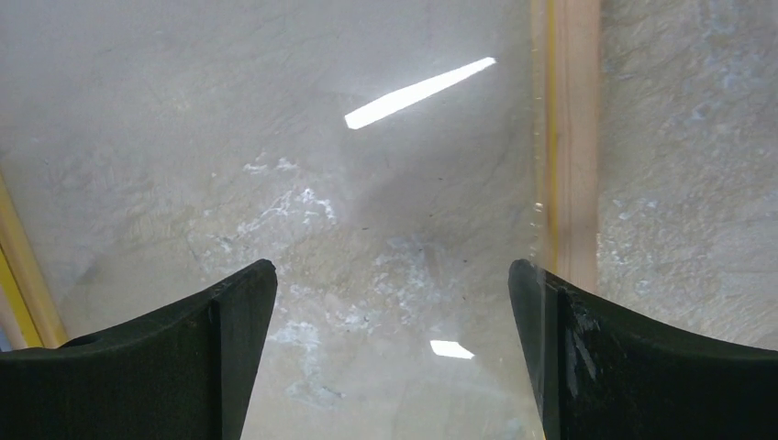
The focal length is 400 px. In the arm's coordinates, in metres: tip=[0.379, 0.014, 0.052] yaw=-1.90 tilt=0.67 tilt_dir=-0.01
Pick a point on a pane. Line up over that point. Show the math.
Pane: pixel (193, 165)
Where the gripper would land: (414, 236)
Error right in the image: about -0.113 m
Error up in the image: about 0.032 m
Image right, in the arm's axes = (cos(yaw), sin(yaw)) = (cos(-1.90), sin(-1.90)) = (-0.323, -0.946)
Image up, in the arm's axes = (-sin(yaw), cos(yaw)) = (0.946, -0.323)
Move = error right * image right + error up * image up = -0.113 * (-0.323, -0.946) + 0.032 * (0.946, -0.323) = (0.067, 0.097) m
Goal = tip + move = (0.379, 0.014) + (0.067, 0.097) = (0.446, 0.111) m
Length of the move = sqrt(0.067^2 + 0.097^2) = 0.118 m
Already lined up (within 0.02 m)? 0.118 >= 0.02, so no
